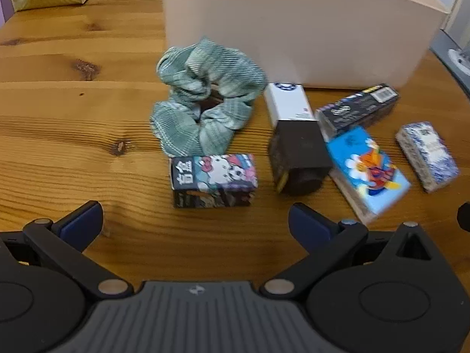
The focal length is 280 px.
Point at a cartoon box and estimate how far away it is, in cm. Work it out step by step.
Position in the image: (224, 180)
Edges: (171, 183), (256, 179)
Size in pixels = sqrt((256 - 171)**2 + (183 - 179)**2) = 85 px
Actual size ~ 5.1 cm
Depth = focal length * actual size / size in pixels = 280 * 5.1 / 85 = 16.8 cm
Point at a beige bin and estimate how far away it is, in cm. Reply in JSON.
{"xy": [321, 14], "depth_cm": 18.1}
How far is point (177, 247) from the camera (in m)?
0.161
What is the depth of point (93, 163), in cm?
19.7
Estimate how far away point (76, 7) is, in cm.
36.8
